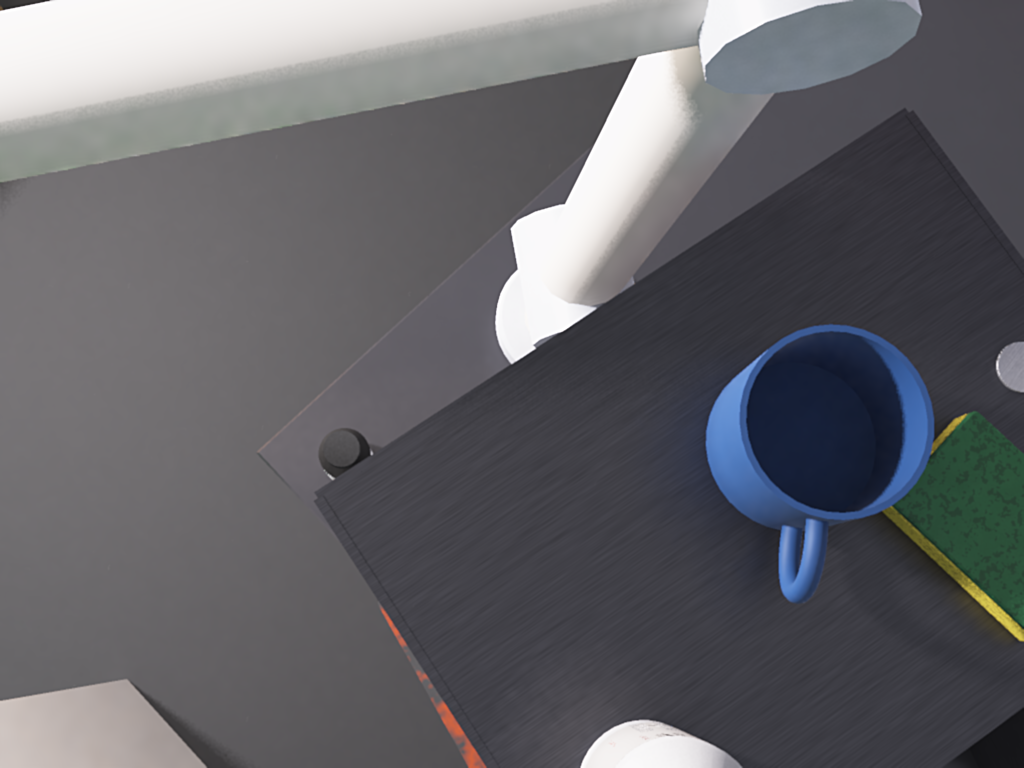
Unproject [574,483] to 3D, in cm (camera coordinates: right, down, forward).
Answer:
(3.1, 4.9, 66.6)

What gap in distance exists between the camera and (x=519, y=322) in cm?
120.7

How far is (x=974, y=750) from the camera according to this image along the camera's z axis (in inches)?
46.48

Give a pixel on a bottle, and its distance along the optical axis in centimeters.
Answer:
(342,451), 111.2 centimeters

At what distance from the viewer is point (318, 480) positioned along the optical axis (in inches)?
47.59

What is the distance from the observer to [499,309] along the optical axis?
3.973 ft

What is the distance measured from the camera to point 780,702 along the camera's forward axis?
652 mm

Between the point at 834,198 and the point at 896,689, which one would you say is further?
the point at 834,198

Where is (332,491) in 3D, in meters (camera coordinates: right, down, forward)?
(-0.088, 0.053, 0.660)

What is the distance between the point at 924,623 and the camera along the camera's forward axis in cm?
66.3

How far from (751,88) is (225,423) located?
136.3 cm

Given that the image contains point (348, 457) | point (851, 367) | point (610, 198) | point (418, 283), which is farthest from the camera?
point (418, 283)

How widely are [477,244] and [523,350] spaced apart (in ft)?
2.367

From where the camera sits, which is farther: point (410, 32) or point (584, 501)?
point (584, 501)

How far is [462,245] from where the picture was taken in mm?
1901

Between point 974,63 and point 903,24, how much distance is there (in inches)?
33.02

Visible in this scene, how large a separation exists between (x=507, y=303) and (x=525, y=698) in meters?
0.605

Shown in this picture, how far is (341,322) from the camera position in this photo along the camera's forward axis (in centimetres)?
187.3
